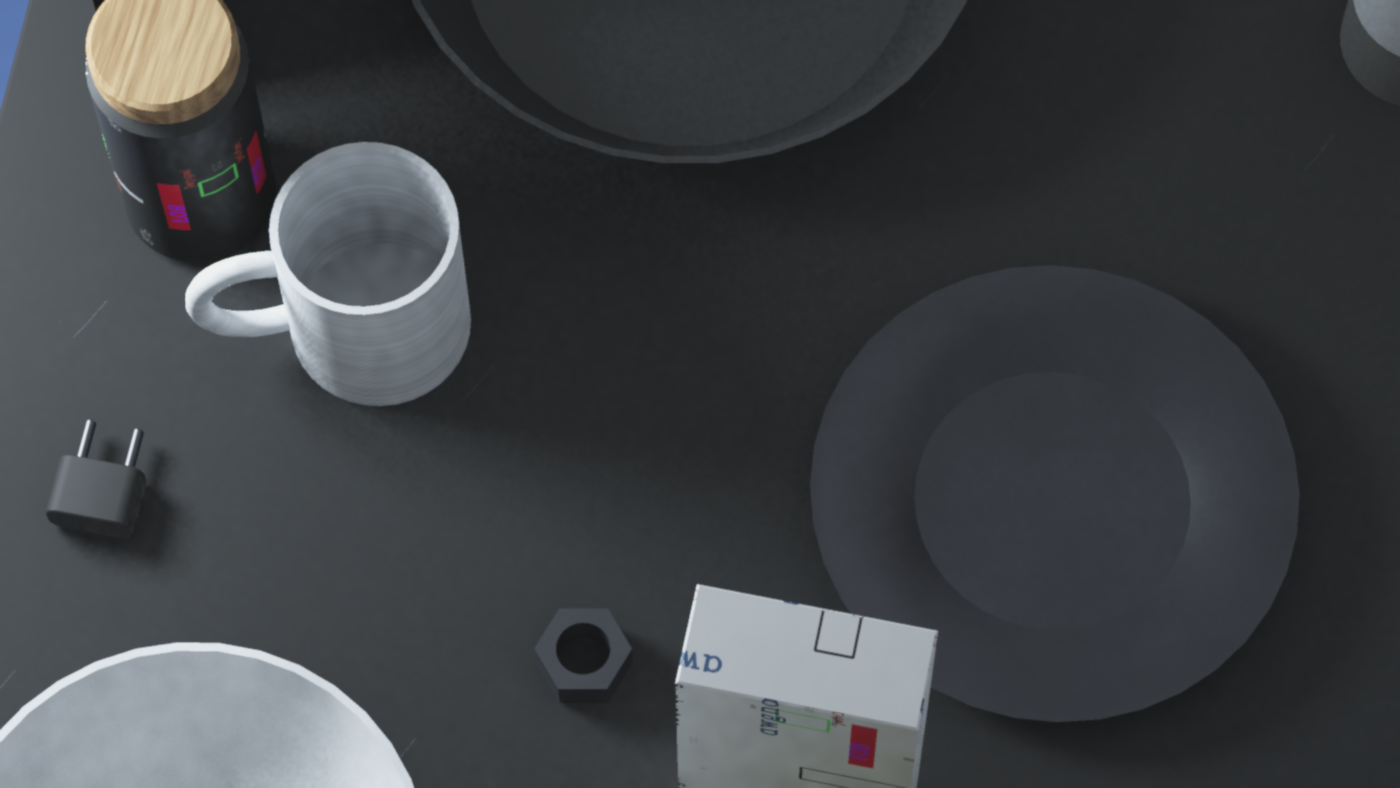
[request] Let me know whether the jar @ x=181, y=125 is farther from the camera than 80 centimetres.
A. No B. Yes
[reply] B. Yes
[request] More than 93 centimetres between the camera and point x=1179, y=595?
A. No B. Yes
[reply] B. Yes
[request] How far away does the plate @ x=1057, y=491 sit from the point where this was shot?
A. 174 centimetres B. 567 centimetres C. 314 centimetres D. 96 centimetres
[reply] A. 174 centimetres
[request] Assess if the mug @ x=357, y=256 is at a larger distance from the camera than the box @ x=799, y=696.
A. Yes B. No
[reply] A. Yes
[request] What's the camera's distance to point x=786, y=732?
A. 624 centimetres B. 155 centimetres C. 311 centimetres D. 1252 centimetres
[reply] B. 155 centimetres
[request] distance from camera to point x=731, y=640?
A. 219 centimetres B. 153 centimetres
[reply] B. 153 centimetres
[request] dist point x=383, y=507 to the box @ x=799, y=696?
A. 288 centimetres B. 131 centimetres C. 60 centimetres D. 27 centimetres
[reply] D. 27 centimetres
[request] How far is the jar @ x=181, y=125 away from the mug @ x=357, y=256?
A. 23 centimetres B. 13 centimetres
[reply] B. 13 centimetres
